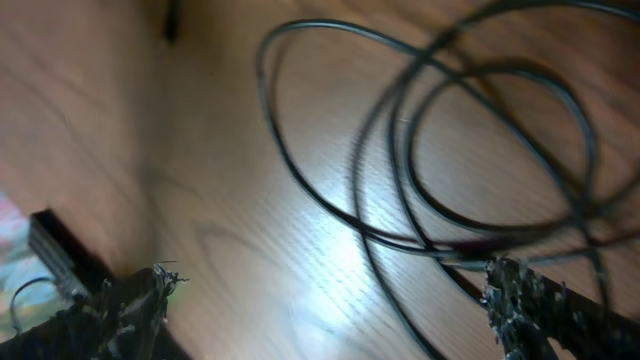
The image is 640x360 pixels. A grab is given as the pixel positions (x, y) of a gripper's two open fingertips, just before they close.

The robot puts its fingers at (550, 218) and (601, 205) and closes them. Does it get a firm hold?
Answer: Yes

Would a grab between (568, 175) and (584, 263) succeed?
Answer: No

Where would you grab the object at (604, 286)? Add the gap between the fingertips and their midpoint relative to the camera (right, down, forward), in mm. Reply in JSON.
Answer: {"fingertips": [[527, 239], [621, 222]], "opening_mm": 41, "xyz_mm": [134, 28, 169]}

